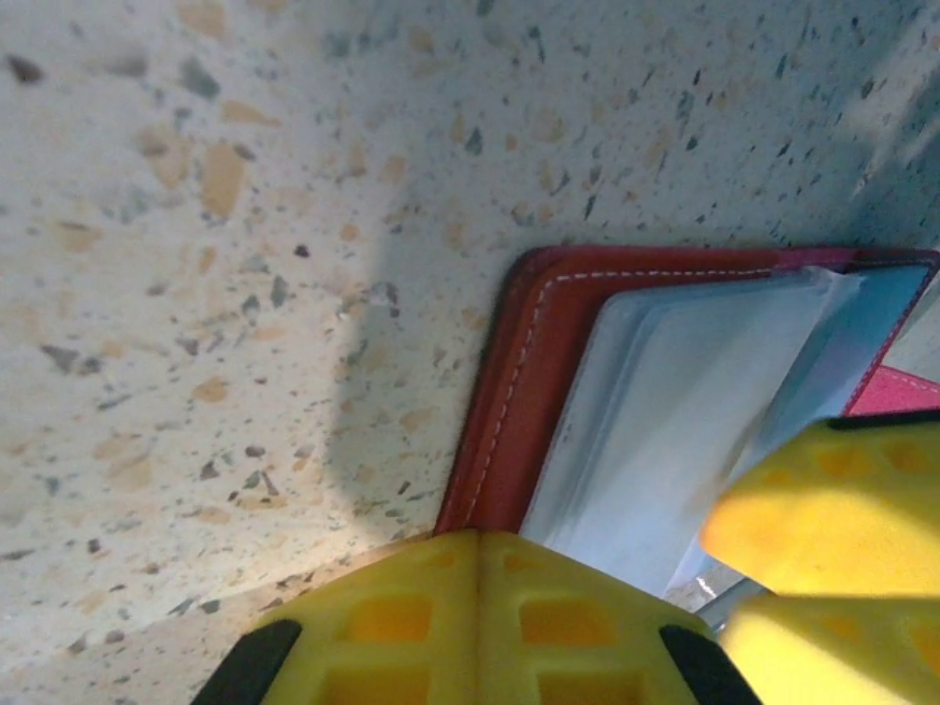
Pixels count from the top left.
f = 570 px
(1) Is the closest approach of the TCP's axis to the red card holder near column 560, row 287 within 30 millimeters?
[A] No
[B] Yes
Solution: [A] No
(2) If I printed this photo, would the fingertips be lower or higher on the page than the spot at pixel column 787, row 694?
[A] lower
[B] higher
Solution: [B] higher
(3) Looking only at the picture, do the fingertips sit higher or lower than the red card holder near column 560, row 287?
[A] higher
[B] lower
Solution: [B] lower
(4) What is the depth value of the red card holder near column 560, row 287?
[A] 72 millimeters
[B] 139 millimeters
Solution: [A] 72 millimeters
